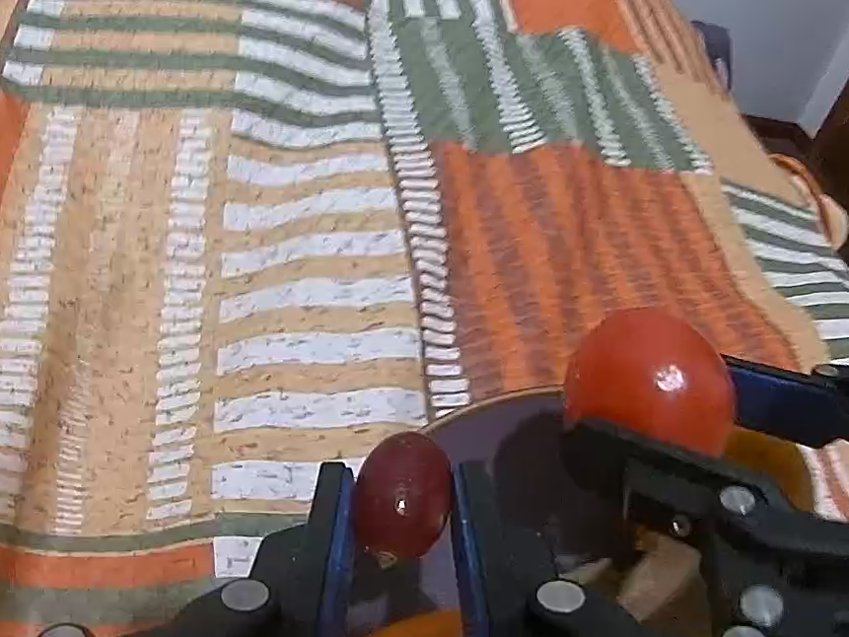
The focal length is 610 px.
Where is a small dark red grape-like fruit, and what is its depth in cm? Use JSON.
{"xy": [402, 484], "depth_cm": 11.4}
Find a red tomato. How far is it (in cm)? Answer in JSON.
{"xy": [643, 369], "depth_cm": 12.9}
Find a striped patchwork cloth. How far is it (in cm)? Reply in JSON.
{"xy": [210, 195], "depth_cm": 24.7}
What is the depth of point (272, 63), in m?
0.285
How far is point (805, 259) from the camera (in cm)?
34.3
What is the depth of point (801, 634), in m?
0.064
